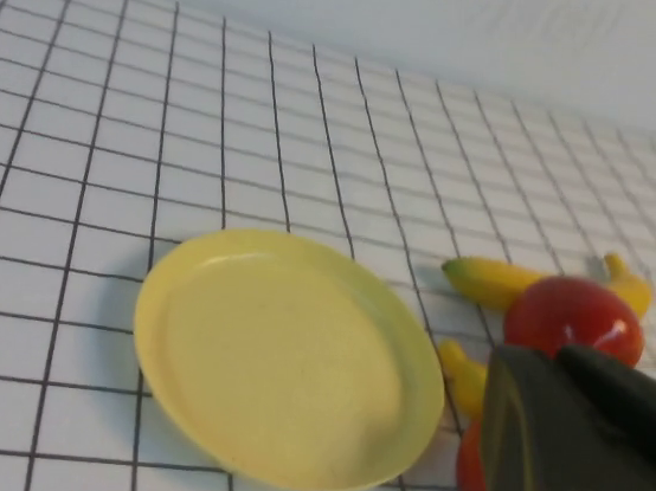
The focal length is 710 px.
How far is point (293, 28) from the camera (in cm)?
73.5
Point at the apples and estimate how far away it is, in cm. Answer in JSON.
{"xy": [573, 318], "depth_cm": 42.6}
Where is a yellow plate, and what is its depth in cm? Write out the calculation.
Location: (283, 356)
Edge pixels: (165, 256), (410, 467)
Size in the image = √((410 - 165)² + (467 - 256)²) = 323 px
True size ≈ 18.4 cm
Depth = focal length × true size / size in the image = 710 × 18.4 / 323 = 40.4 cm
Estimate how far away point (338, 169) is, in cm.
57.4
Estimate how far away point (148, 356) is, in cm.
38.3
